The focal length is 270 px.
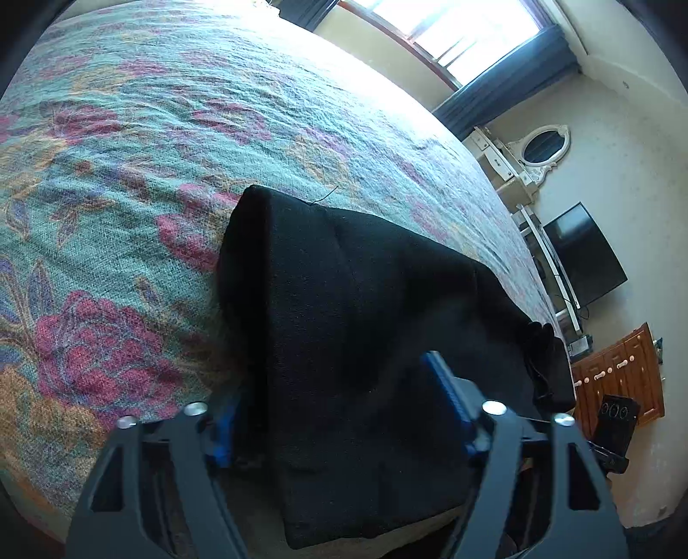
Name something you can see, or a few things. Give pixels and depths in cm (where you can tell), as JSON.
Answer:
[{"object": "floral bedspread", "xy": [129, 181], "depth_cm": 9.7}, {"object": "wood cabinet", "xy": [619, 379]}, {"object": "flat black TV", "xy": [585, 254]}, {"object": "oval mirror", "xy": [543, 144]}, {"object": "black pants", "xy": [366, 327], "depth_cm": 11.4}]

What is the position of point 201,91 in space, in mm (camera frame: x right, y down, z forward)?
(-137, -185, 171)

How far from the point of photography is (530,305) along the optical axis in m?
0.54

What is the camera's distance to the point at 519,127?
7.489ft

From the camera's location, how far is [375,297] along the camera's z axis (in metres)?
0.12

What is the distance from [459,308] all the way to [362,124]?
32.7cm

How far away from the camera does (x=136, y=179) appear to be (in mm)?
101

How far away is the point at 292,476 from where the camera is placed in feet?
0.22

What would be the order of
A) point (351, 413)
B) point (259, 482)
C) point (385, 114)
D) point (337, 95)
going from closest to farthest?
point (259, 482) → point (351, 413) → point (337, 95) → point (385, 114)

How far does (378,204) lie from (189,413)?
23.2cm

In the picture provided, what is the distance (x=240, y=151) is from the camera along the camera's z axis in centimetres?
16.6

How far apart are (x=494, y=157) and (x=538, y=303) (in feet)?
7.64

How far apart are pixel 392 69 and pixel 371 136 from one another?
9.449 ft

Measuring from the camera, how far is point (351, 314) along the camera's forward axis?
0.11 m

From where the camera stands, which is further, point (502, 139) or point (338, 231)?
point (502, 139)

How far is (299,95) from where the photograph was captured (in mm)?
283

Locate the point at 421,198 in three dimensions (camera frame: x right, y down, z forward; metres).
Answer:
(0.105, -0.121, 0.339)

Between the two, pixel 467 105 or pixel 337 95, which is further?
pixel 467 105
